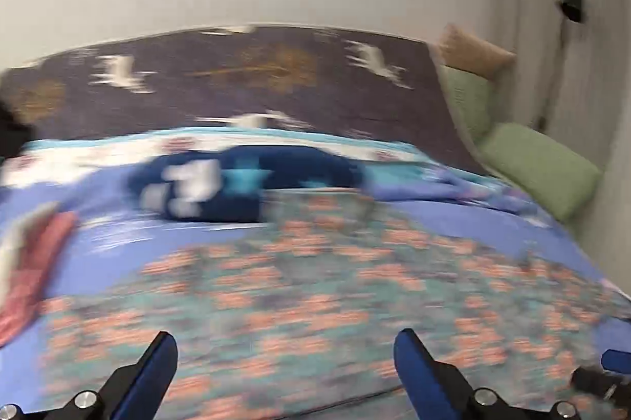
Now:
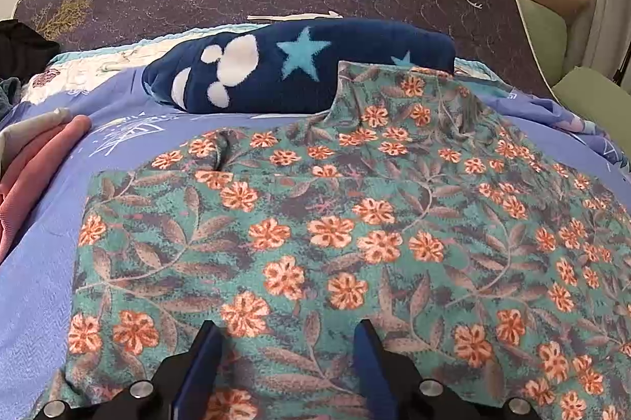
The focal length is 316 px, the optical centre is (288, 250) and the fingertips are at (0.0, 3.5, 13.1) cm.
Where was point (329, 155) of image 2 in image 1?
[261, 260]
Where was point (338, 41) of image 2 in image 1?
[278, 169]
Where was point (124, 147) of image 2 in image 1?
[118, 252]
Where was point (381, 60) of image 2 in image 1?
[301, 183]
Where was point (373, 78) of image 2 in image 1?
[296, 200]
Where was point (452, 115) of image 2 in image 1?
[352, 219]
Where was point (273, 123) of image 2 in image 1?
[227, 236]
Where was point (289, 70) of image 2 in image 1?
[238, 191]
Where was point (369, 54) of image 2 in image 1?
[299, 175]
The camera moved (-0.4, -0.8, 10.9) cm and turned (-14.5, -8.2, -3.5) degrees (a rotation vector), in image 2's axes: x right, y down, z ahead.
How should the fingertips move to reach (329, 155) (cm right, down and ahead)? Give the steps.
Match in image 1: (261, 260)
Lens distortion: too large to triangulate
Estimated depth ≈ 18.5 cm
Right of the camera ≈ 2.5 cm
Down from the camera ≈ -5.8 cm
From the fingertips = (right, down, depth) - fingertips = (2.5, -5.8, 18.5) - (0.0, 3.5, 13.1) = (2.5, -9.3, 5.4) cm
Between the fingers? no
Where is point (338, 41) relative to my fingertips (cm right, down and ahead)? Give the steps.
Match in image 1: (278, 169)
Lens distortion: too large to triangulate
Estimated depth ≈ 22.6 cm
Right of the camera ≈ 4.3 cm
Down from the camera ≈ -18.0 cm
From the fingertips = (right, down, depth) - fingertips = (4.3, -18.0, 22.6) - (0.0, 3.5, 13.1) = (4.3, -21.5, 9.5) cm
Between the fingers? no
